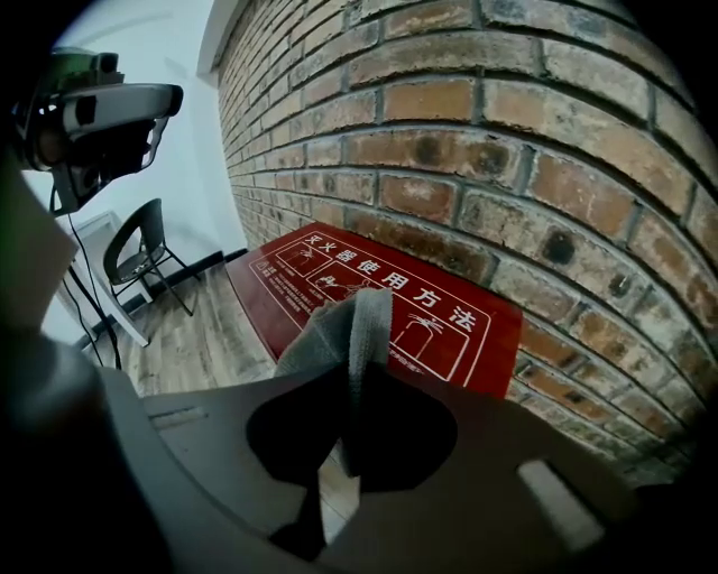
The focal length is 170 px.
The camera sees the spot at pixel 458,157 at a depth of 14cm.
The distance between the lens and the spot at pixel 411,359 is 12cm.
The depth of the spot at pixel 394,155 is 19cm.
The nearer to the camera, of the spot at pixel 252,260 and the spot at pixel 390,158, is the spot at pixel 390,158.
The image puts the spot at pixel 366,266 at a depth of 20cm.
From the viewpoint of this photo, the spot at pixel 377,345 is 10cm away.
